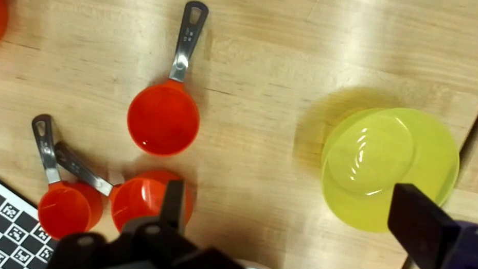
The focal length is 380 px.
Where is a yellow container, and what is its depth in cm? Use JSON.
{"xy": [391, 145], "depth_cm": 37.4}
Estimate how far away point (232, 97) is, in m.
0.360
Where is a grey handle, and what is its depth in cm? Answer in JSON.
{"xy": [68, 160], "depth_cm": 37.2}
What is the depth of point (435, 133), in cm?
34.0
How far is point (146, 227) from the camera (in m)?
0.114
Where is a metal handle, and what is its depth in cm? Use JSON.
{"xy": [192, 28], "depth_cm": 32.5}
